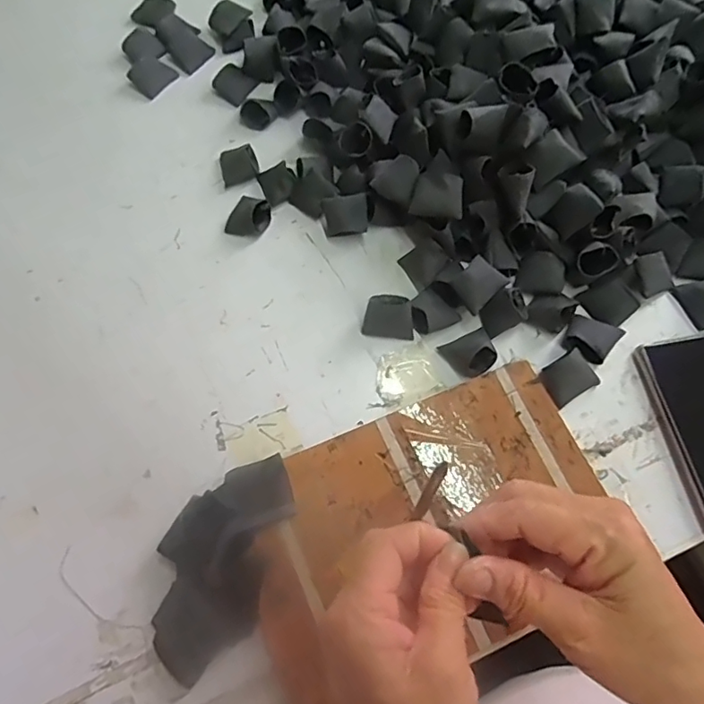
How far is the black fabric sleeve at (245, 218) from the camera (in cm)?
51.9
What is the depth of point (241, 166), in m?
0.54
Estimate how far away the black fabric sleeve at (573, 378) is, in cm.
45.5
